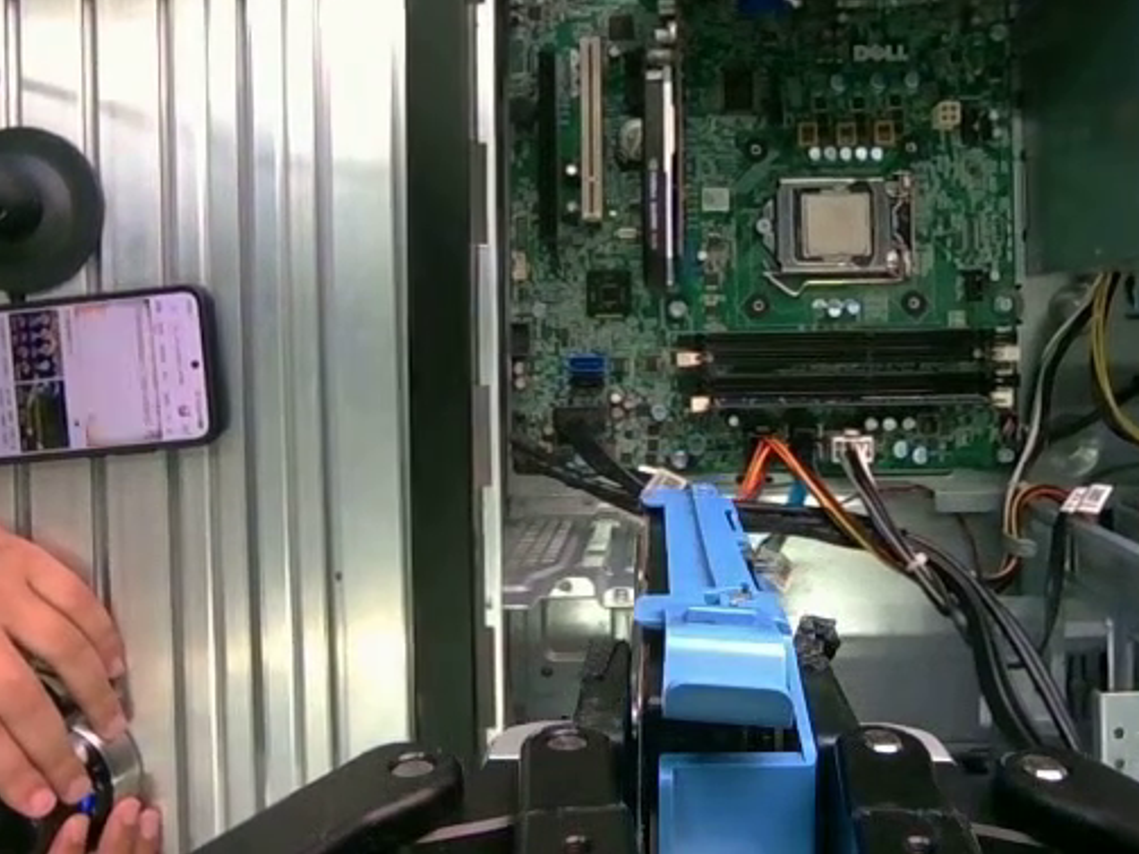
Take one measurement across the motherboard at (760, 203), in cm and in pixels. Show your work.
Real size ≈ 20.3 cm
Edge pixels: (760, 10), (760, 433)
Size in the image = 433 − 10 = 423 px
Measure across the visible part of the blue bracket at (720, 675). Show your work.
Real size ≈ 1.9 cm
Edge pixels: (664, 681), (795, 668)
Size in the image = √((795 − 664)² + (681 − 668)²) = 132 px
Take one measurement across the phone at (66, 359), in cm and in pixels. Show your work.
Real size ≈ 7.6 cm
Edge pixels: (61, 303), (77, 456)
Size in the image = √((77 − 61)² + (456 − 303)²) = 154 px
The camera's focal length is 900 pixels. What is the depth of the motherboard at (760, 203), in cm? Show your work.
Distance from the camera = focal length × real size / size in the image = 900 × 20.3 / 423 = 43.2 cm
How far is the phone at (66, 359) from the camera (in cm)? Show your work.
Distance from the camera = focal length × real size / size in the image = 900 × 7.6 / 154 = 44.4 cm
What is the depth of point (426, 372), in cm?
27.4
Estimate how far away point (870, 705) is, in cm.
44.7
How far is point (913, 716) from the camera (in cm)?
44.6
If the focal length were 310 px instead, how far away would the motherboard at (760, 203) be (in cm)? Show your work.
Distance from the camera = focal length × real size / size in the image = 310 × 20.3 / 423 = 14.9 cm
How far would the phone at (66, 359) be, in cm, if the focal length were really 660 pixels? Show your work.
Distance from the camera = focal length × real size / size in the image = 660 × 7.6 / 154 = 32.6 cm
